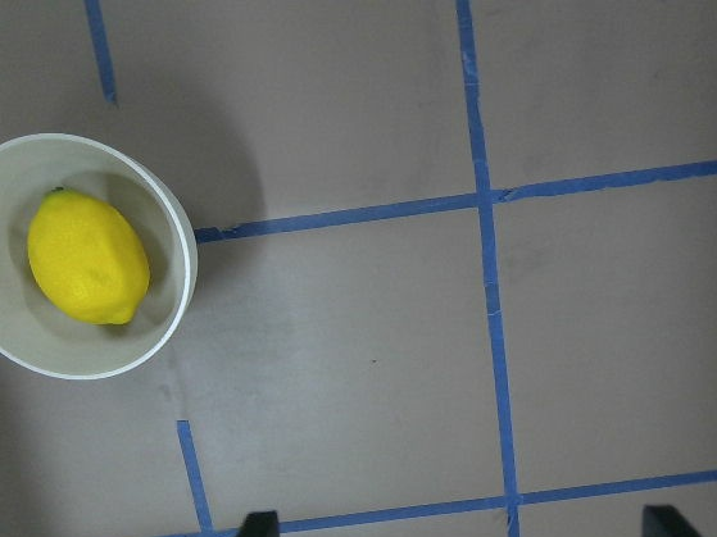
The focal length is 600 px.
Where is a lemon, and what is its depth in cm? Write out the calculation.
Position in the image: (89, 256)
Endpoints: (59, 309), (117, 209)
Size in pixels = √((117 − 59)² + (309 − 209)²) = 116 px
Physical size ≈ 7.4 cm
Distance from the camera = focal length × physical size / size in pixels = 600 × 7.4 / 116 = 38.3 cm
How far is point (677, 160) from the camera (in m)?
0.415
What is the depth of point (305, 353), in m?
0.447
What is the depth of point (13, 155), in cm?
35.2
